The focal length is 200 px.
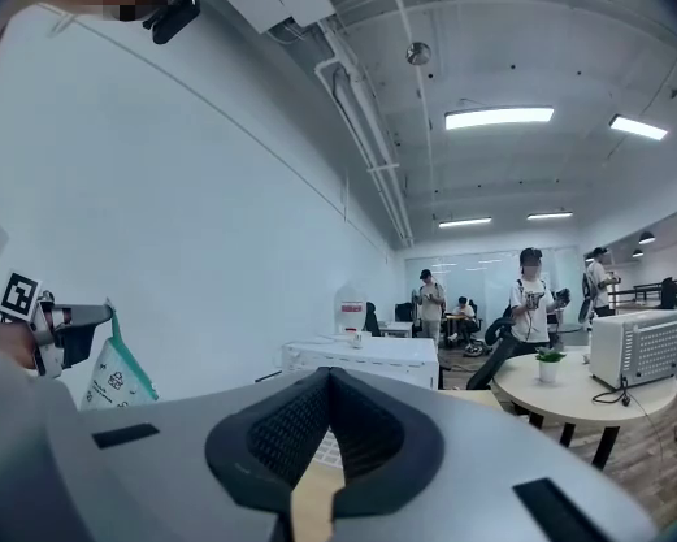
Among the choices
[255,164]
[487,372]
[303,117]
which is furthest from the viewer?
[303,117]

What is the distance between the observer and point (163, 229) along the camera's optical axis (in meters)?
0.587

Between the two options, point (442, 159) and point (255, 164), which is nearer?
point (255, 164)

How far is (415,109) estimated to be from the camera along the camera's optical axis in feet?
7.229

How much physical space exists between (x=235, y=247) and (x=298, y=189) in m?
0.784

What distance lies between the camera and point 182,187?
2.143 ft

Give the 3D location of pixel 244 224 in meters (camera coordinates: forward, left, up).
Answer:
(0.981, 0.507, 0.256)

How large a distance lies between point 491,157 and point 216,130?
439.2 centimetres

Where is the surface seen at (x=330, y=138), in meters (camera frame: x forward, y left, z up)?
(2.109, 0.080, 1.613)

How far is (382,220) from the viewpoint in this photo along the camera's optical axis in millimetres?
4479

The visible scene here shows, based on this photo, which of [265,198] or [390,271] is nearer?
[265,198]

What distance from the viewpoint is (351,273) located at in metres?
2.394

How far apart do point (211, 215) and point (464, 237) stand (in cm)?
567.8

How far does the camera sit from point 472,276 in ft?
15.145

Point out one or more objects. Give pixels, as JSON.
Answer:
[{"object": "pouch", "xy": [116, 374]}]

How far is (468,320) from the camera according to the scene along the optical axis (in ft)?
13.773

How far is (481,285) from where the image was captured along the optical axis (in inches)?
177.05

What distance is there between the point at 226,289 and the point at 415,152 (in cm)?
370.6
